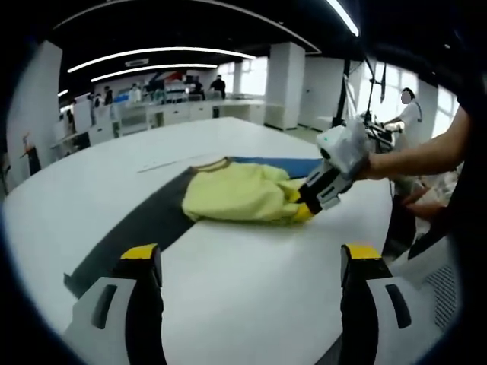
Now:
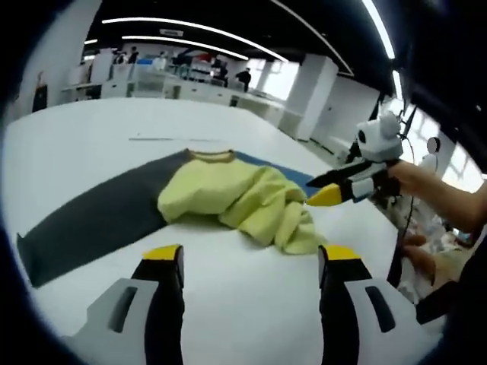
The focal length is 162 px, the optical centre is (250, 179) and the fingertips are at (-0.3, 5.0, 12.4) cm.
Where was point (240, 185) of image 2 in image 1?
[244, 183]
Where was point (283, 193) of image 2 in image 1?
[284, 182]
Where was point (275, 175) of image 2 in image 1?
[272, 168]
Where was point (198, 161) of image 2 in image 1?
[202, 173]
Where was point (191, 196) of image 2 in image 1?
[208, 199]
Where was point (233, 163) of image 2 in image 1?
[231, 166]
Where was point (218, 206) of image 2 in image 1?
[232, 203]
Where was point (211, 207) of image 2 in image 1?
[226, 204]
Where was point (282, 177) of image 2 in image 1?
[279, 169]
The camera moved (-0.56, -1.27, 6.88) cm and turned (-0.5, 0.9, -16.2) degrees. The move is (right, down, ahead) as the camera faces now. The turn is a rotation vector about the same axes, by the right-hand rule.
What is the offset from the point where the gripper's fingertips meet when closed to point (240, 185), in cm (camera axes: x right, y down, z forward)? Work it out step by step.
In image 1: (244, 183)
Lens distortion: small
With the camera's turn undone = (244, 183) rotated by (0.5, -0.9, 16.2) degrees = (241, 179)
Disparity in y = 179 − 185 = -6 px, too small to triangulate
Depth ≈ 23.1 cm
Right of the camera = (x − centre x) × depth / focal length = (240 − 250) × 23.1 / 162 = -1.4 cm
Down from the camera = (y − centre y) × depth / focal length = (185 − 179) × 23.1 / 162 = 0.9 cm
Offset = (right, down, depth) − fingertips = (-1.4, 0.9, 23.1) − (-0.3, 5.0, 12.4) = (-1.1, -4.1, 10.7) cm
If I closed now, would that point be between the fingertips? no
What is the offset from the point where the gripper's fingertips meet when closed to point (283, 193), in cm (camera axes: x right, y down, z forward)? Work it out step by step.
In image 1: (284, 182)
Lens distortion: small
With the camera's turn undone = (284, 182) rotated by (0.5, -0.9, 16.2) degrees = (279, 190)
Disparity in x = 279 − 283 = -4 px, too small to triangulate
Depth ≈ 24.1 cm
Right of the camera ≈ 5.1 cm
Down from the camera ≈ 2.1 cm
Offset = (right, down, depth) − fingertips = (5.1, 2.1, 24.1) − (-0.3, 5.0, 12.4) = (5.4, -2.9, 11.7) cm
If I closed now, would that point be between the fingertips? no
